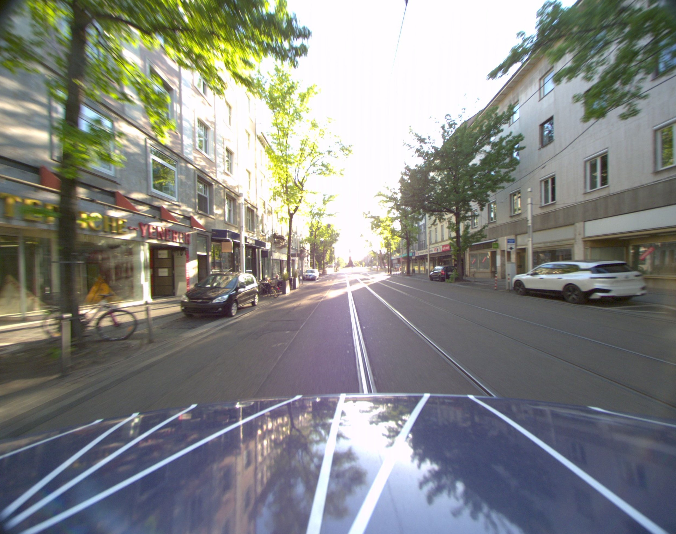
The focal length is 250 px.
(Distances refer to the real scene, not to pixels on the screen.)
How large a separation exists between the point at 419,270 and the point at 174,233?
140 feet

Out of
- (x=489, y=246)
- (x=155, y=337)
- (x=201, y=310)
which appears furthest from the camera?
(x=489, y=246)

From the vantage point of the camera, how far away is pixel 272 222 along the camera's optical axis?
31.2 metres

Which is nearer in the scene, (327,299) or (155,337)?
(155,337)

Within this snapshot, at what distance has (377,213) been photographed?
4021 centimetres

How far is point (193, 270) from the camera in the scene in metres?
14.6

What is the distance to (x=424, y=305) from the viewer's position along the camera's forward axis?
10.4 m

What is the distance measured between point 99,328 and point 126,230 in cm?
635

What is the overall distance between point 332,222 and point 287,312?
30.9 meters

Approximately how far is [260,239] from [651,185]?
2663cm

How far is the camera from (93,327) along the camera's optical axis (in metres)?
5.47

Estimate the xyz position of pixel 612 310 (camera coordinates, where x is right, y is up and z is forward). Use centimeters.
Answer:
(976, -156, 858)

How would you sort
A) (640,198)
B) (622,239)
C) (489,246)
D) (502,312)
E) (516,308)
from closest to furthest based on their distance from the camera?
(502,312) < (516,308) < (640,198) < (622,239) < (489,246)

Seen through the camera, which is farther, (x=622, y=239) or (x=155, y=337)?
(x=622, y=239)

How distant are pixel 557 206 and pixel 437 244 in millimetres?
21582

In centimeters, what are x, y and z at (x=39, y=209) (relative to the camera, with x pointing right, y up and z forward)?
(-866, 166, 742)

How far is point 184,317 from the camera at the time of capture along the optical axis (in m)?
7.96

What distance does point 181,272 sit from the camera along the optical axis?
1387 cm

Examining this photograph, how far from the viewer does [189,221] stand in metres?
14.3

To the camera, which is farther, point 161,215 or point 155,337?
point 161,215

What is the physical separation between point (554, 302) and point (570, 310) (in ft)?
8.22

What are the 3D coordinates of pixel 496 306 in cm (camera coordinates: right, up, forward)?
(634, -157, 973)

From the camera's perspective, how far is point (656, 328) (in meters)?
6.20
